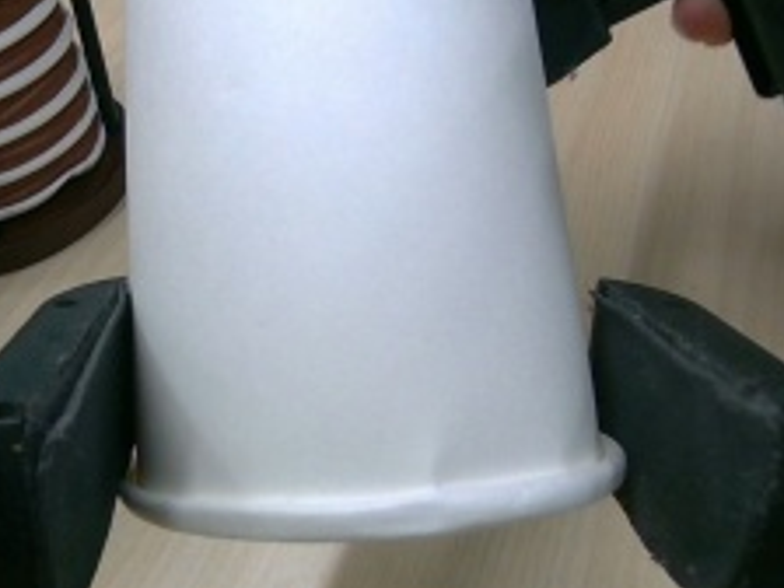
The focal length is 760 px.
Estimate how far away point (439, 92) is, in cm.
7.7
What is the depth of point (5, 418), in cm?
6.8
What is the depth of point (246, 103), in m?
0.078
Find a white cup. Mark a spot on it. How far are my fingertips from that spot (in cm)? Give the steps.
Where the fingertips would meet: at (365, 327), depth ≈ 11.4 cm
White cup: at (365, 400), depth ≈ 7.4 cm
Ahead = object depth - fingertip depth = 7.4 - 11.4 = -4.0 cm
Right of the fingertips ≈ -0.3 cm
Down from the fingertips ≈ 0.5 cm
Straight-line distance = √(ahead² + right² + down²) = √((-4.0)² + (-0.3)² + 0.5²) = 4.0 cm
